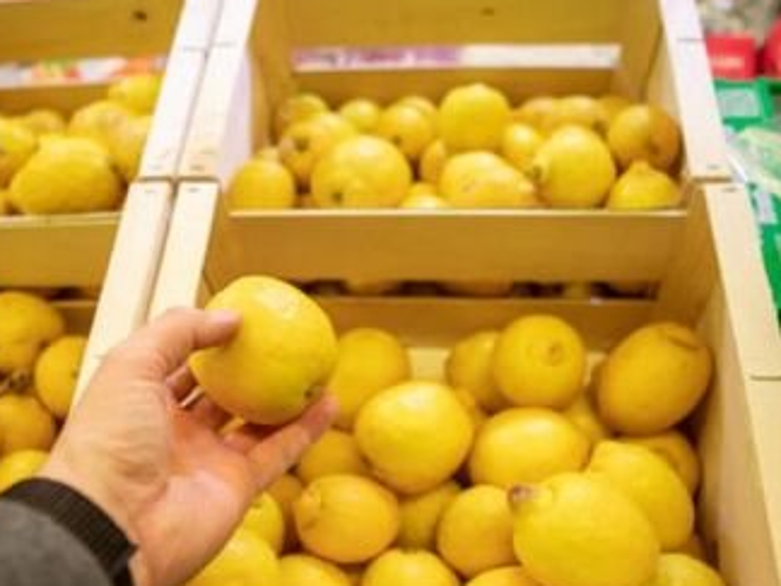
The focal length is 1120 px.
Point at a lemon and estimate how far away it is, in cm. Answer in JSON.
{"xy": [582, 538], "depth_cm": 60.1}
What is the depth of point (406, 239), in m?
0.751
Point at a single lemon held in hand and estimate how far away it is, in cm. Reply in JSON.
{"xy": [268, 353], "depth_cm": 56.7}
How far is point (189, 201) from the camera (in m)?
0.718
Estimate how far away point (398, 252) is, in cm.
76.0
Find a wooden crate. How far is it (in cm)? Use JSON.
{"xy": [724, 428], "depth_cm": 68.2}
